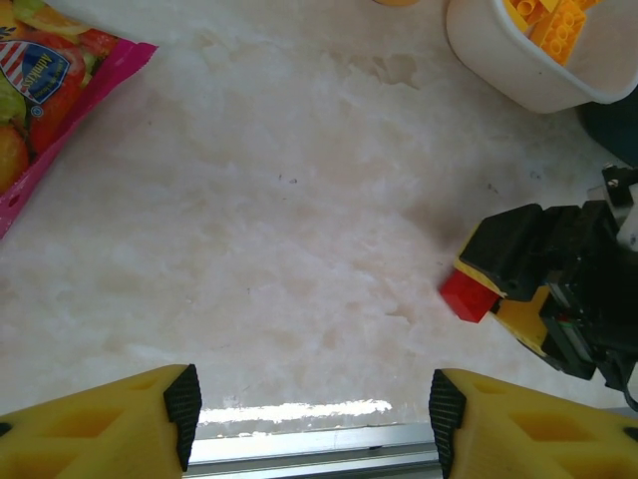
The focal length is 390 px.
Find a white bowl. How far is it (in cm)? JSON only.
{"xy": [498, 69], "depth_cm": 31.2}
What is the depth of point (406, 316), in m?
0.305
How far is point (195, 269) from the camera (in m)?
0.253
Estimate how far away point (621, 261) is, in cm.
21.2
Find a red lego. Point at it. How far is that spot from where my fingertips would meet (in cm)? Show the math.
Where the fingertips would meet: at (315, 386), depth ≈ 9.4 cm
Red lego: at (469, 297), depth ≈ 29.8 cm
Forward = object depth - fingertip depth = 29.8 - 9.4 = 20.4 cm
Right of the fingertips ≈ 11.8 cm
Down from the fingertips ≈ 0.8 cm
Total distance = √(forward² + right² + down²) = √(20.4² + 11.8² + 0.8²) = 23.6 cm
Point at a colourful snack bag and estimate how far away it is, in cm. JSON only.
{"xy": [41, 90], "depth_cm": 19.7}
